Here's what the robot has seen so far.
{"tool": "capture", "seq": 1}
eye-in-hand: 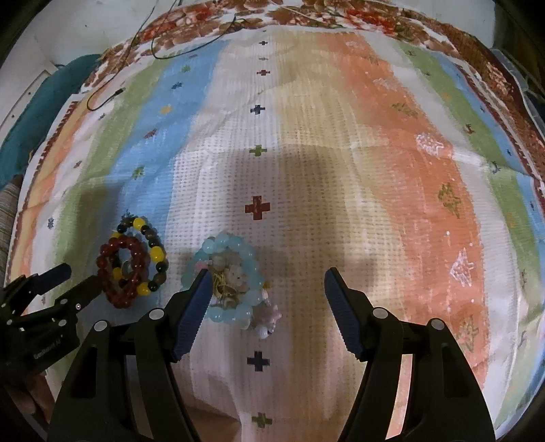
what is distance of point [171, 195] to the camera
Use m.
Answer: 0.18
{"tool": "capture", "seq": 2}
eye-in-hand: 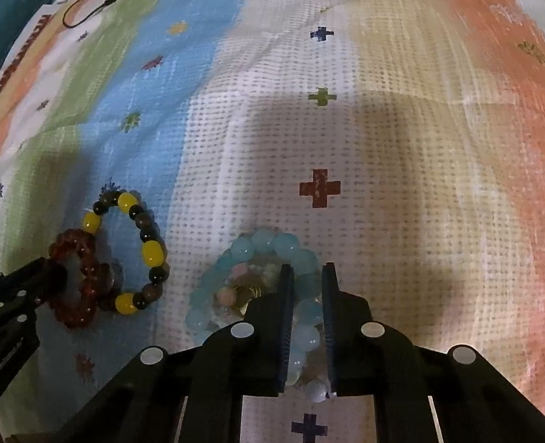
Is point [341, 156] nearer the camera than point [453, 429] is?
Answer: Nope.
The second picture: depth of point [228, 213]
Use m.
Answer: 0.15
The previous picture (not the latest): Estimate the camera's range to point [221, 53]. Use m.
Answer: 0.29
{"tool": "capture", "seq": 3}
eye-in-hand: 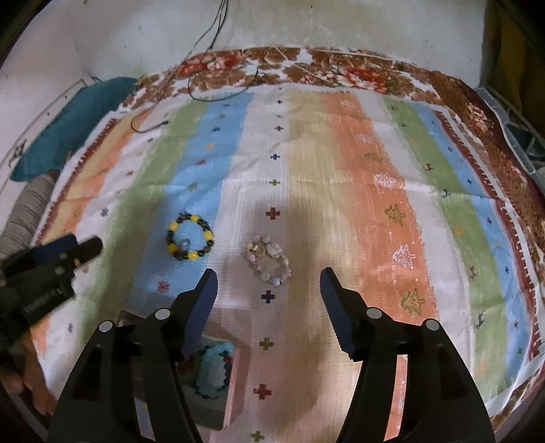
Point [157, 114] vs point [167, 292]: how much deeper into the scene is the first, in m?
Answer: 0.27
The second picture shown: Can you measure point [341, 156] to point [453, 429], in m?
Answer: 0.13
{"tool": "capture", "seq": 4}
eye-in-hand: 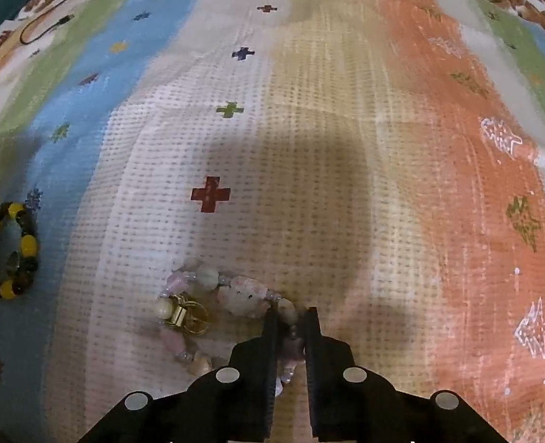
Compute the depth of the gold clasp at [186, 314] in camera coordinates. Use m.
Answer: 0.12
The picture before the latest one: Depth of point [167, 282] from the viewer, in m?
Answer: 0.25
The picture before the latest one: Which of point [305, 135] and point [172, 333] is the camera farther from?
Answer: point [305, 135]
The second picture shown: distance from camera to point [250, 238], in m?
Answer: 0.14
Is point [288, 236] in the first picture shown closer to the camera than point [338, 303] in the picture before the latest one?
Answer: Nope.
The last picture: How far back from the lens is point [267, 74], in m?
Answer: 0.18
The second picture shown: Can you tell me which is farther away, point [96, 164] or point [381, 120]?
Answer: point [96, 164]
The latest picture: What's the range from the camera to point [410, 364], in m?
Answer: 0.11
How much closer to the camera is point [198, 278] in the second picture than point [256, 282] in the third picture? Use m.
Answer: 0.10
